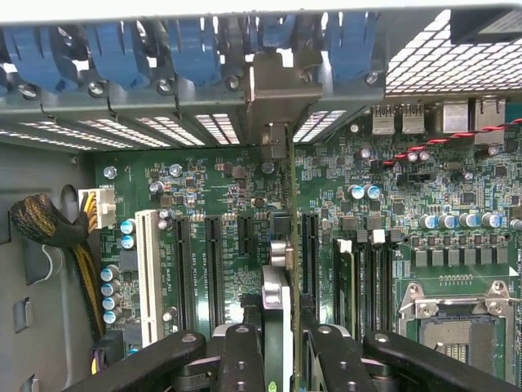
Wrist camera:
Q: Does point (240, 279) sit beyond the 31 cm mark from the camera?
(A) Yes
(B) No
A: (B) No
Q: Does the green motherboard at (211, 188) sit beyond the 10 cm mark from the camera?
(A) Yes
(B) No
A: (A) Yes
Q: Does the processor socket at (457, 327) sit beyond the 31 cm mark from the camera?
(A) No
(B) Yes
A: (A) No
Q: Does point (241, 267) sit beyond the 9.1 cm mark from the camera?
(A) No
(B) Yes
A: (B) Yes
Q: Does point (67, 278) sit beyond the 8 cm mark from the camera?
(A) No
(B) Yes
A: (B) Yes
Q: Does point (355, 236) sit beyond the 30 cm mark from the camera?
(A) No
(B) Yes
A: (A) No
